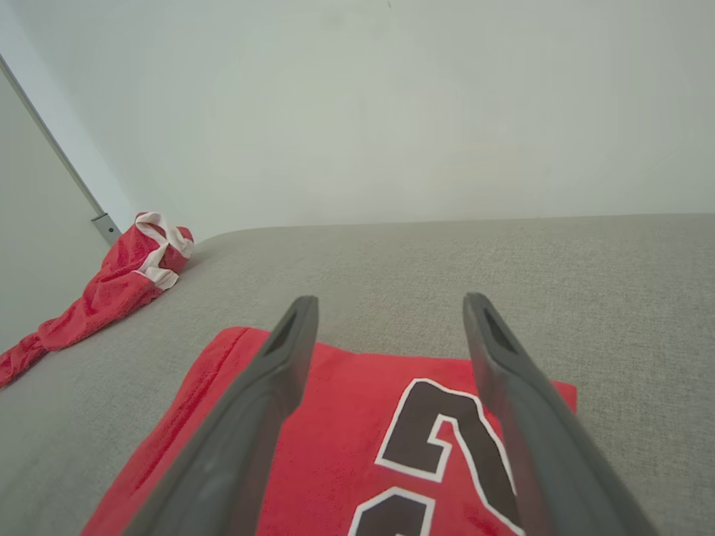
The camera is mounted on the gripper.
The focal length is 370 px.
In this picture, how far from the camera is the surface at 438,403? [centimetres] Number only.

16

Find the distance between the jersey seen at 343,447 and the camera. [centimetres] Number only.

16

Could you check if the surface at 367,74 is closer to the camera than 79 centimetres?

Yes

